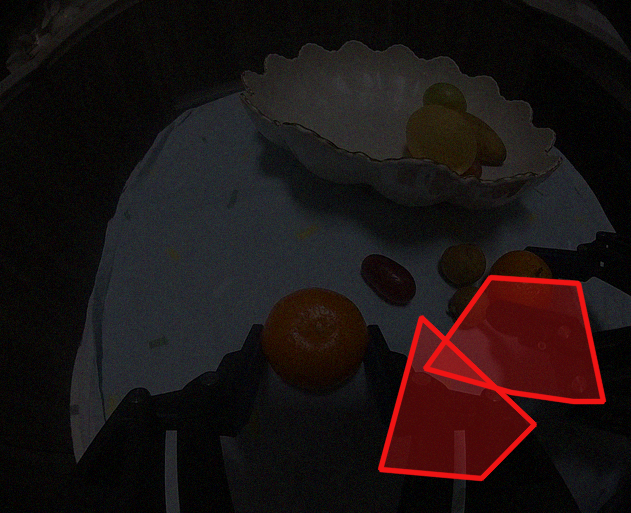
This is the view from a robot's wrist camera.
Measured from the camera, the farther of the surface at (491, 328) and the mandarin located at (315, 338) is the surface at (491, 328).
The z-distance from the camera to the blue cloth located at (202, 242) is 0.16 meters.
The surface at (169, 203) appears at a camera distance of 0.18 meters.
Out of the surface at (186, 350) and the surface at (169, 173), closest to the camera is the surface at (186, 350).
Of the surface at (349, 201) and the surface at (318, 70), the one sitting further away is the surface at (318, 70).
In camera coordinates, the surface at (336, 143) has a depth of 0.21 meters.
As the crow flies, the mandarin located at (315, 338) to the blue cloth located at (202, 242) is 0.11 meters.
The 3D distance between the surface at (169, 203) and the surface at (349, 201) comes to 0.14 meters.
